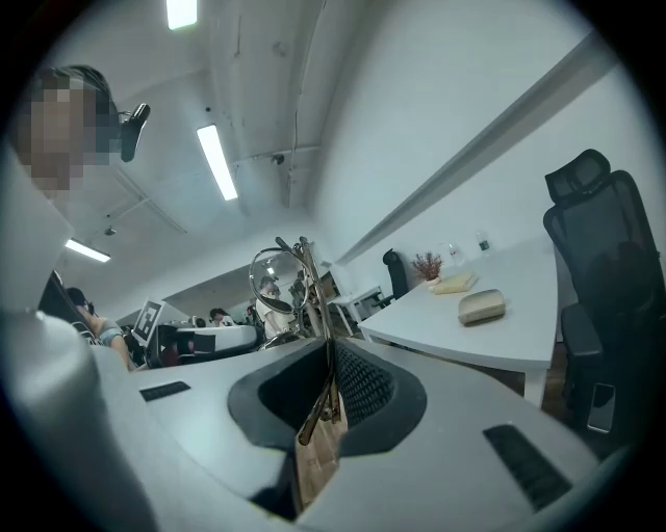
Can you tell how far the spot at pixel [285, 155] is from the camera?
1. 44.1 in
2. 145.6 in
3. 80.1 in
3

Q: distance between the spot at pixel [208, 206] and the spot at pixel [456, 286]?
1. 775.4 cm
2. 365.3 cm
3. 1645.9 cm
2

